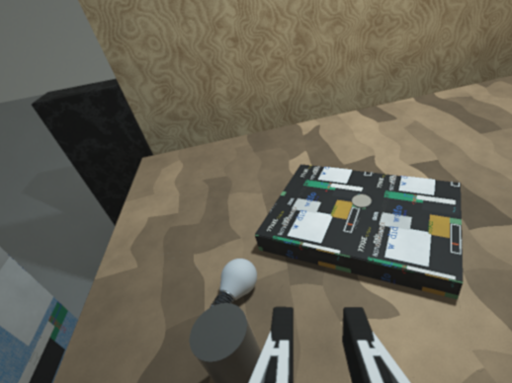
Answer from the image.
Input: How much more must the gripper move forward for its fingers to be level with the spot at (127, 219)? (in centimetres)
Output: roughly 29.9 cm
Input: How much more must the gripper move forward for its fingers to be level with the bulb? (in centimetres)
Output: roughly 15.1 cm
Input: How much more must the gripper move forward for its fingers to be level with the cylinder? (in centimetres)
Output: roughly 5.9 cm
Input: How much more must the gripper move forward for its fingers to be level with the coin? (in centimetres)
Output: roughly 22.6 cm
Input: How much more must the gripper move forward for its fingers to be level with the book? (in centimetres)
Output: roughly 18.3 cm
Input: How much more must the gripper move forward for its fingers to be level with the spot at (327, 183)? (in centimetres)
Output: roughly 26.8 cm
